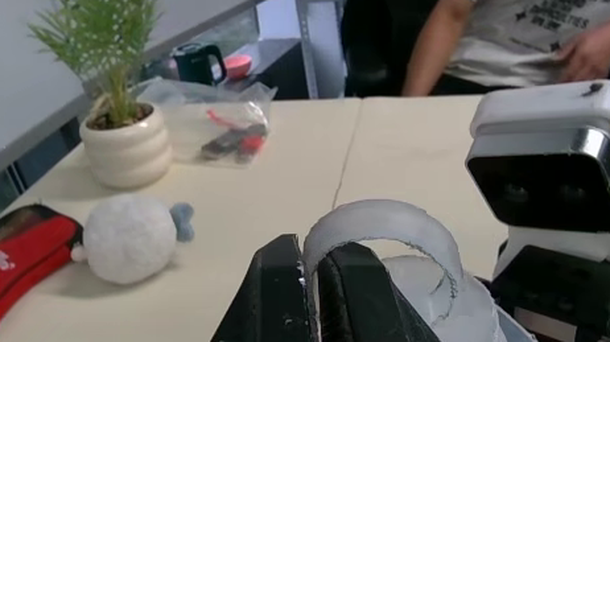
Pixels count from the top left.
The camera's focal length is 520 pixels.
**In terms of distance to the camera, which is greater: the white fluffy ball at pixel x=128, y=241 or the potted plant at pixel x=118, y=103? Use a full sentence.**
Between the white fluffy ball at pixel x=128, y=241 and the potted plant at pixel x=118, y=103, the one lying at greater depth is the potted plant.

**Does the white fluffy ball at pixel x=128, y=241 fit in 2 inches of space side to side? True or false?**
False.

